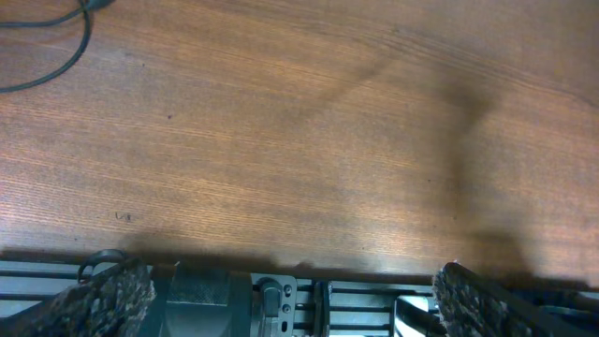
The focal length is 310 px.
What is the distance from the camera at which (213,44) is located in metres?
0.377

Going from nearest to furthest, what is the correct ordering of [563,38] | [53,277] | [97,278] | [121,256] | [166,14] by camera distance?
1. [97,278]
2. [53,277]
3. [121,256]
4. [166,14]
5. [563,38]

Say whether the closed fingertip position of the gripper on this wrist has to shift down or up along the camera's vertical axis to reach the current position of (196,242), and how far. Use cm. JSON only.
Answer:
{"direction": "down", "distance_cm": 4.9}

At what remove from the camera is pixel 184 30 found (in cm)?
37.0

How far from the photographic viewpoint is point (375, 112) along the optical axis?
0.424m

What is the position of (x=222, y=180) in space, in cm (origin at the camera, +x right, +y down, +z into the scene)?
(-9.1, 1.3, 35.5)

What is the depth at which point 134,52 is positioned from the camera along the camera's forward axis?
1.148ft

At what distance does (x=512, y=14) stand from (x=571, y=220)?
36.5 centimetres

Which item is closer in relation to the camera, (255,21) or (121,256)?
(121,256)

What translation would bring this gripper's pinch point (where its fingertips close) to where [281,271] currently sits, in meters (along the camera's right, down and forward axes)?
(-0.021, 0.087, 0.262)

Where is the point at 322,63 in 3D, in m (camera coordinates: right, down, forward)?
(0.030, -0.144, 0.413)

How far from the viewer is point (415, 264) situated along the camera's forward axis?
40.5 centimetres

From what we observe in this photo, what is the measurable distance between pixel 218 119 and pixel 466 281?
1.078 ft

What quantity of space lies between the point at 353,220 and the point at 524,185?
302mm

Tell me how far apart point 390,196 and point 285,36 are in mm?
257

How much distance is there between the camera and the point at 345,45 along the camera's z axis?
16.85 inches

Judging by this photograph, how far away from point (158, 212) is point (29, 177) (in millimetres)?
128

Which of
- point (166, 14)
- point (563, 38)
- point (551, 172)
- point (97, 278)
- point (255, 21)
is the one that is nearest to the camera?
point (97, 278)

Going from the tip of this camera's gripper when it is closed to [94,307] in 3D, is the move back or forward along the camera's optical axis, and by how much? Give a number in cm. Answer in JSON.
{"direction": "back", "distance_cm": 2.6}

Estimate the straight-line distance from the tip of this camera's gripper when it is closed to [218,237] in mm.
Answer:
269

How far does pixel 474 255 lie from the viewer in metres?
0.432

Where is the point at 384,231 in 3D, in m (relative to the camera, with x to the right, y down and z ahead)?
(0.111, 0.083, 0.400)

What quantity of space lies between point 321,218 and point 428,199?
0.161m

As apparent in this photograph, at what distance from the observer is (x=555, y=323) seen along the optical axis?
61mm

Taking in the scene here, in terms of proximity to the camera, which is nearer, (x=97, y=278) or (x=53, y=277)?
(x=97, y=278)

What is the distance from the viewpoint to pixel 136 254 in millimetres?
320
